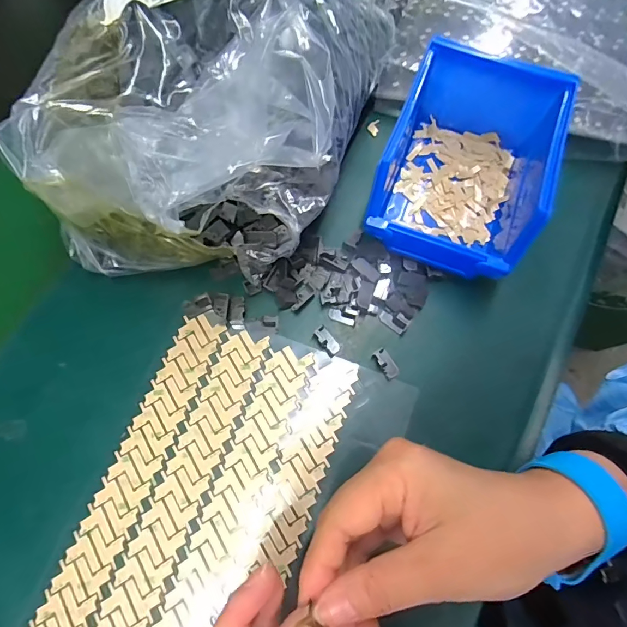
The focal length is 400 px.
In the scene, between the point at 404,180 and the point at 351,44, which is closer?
the point at 351,44

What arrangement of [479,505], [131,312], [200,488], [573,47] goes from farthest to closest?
[573,47] → [131,312] → [200,488] → [479,505]

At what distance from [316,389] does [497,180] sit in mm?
221

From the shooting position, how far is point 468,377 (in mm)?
284

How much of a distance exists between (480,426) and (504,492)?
4.35 inches

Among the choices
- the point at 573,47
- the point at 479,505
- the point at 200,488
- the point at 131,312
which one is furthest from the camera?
the point at 573,47

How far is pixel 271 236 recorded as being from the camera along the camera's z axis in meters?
0.26

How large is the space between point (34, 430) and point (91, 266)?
0.388ft

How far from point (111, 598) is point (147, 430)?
3.81 inches

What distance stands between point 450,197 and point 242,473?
0.26 meters

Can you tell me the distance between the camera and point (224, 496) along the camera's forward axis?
25.9 cm

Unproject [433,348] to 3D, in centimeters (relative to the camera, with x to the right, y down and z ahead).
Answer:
(8.6, 2.5, 29.1)

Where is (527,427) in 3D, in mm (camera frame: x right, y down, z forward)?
(143, 76, 270)

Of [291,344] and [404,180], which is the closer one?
[291,344]

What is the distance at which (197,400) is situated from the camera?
277mm

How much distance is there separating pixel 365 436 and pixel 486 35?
0.36 m

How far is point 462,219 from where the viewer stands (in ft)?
1.04

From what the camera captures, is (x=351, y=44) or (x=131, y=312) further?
(x=131, y=312)

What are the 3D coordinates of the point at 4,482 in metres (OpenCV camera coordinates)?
(-0.209, 0.114, 0.272)

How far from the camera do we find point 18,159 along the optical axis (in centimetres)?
23.2

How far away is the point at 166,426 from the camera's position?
271 millimetres

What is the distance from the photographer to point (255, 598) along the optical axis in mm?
168

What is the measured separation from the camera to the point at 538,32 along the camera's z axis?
0.36m
